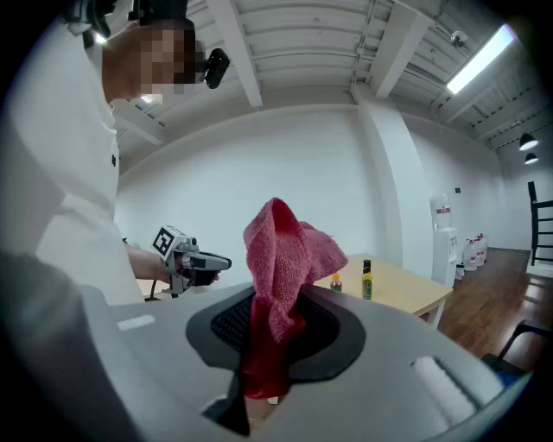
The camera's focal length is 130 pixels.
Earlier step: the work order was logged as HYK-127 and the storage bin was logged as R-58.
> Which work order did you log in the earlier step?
The work order logged was HYK-127.
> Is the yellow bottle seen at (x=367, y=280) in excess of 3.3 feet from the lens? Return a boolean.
false
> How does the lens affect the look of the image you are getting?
The view is strongly curved by a wide-angle lens, with dark corners around the edges.
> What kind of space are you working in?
You are in an indoor room with white walls, exposed ceiling beams and a dark wooden floor.
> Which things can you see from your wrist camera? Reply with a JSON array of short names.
["pink cloth", "black gripper fingers", "person in a white top", "handheld gripper with a square marker", "wooden table", "small bottles", "water dispenser", "ceiling lights"]
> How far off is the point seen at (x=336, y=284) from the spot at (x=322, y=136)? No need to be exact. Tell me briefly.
Straight line: 5 feet.
